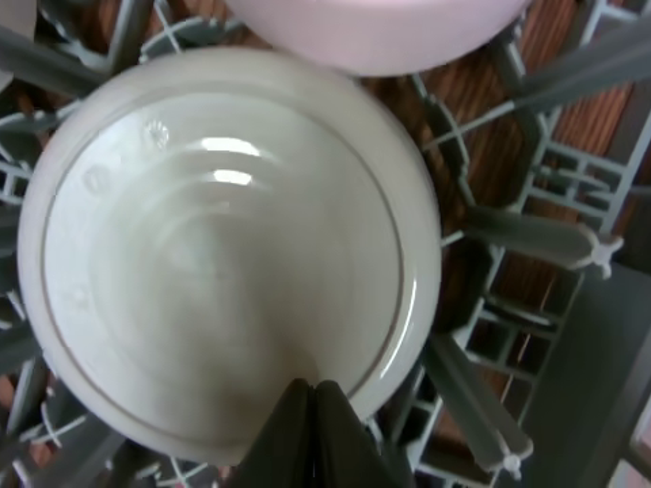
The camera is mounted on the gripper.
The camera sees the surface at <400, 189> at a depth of 10.1 cm.
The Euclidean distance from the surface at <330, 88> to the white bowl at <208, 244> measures 4.6 cm.
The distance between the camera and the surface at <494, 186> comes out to 18.2 cm.
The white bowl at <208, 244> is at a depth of 10.3 cm.
